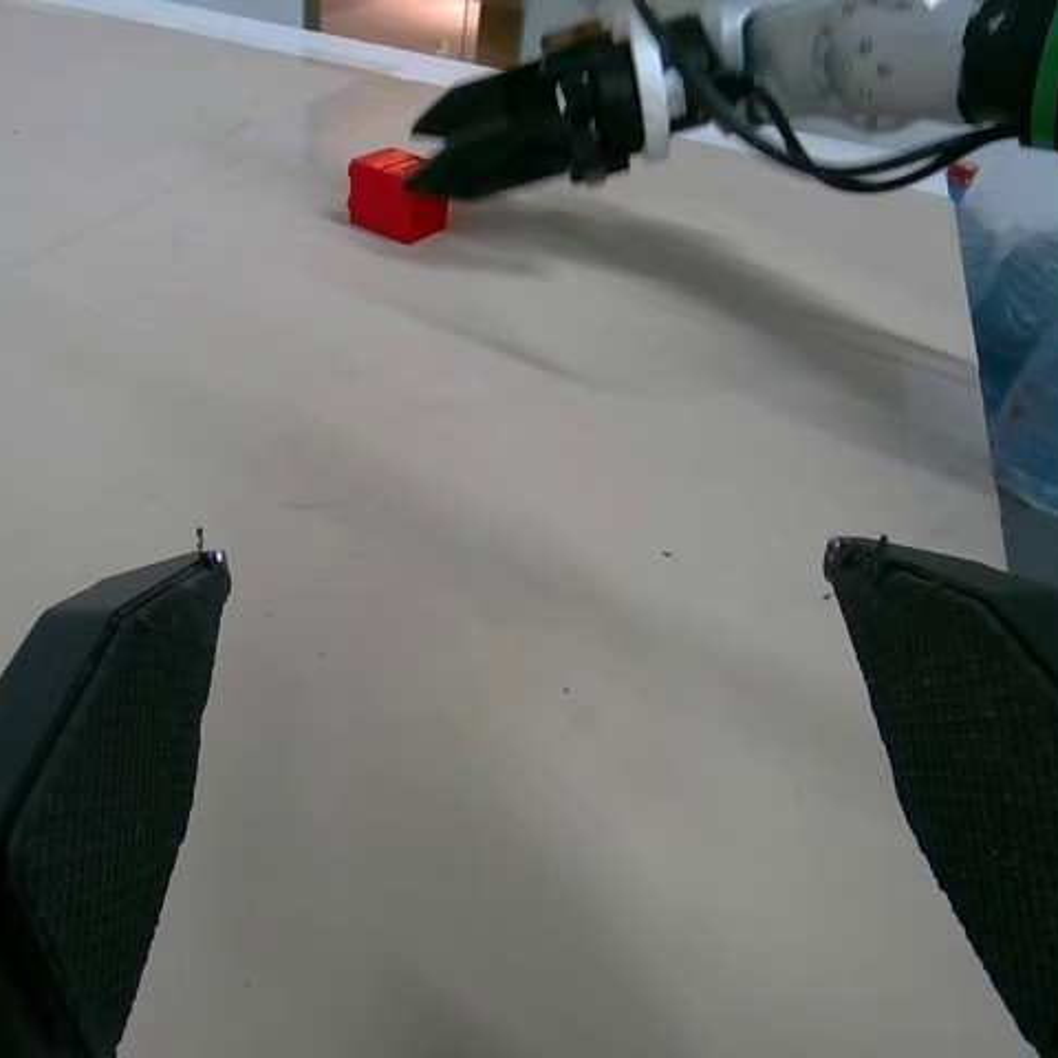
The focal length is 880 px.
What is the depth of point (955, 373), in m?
0.379
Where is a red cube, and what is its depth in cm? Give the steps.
Position in the image: (402, 214)
Opposite edges: (397, 150), (397, 241)
Size in the image = 241 - 150 = 91 px
Real size ≈ 4.3 cm
Distance = focal length * real size / size in the image = 880 * 4.3 / 91 = 41.6 cm
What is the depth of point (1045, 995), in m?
0.066
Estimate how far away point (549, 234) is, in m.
0.444
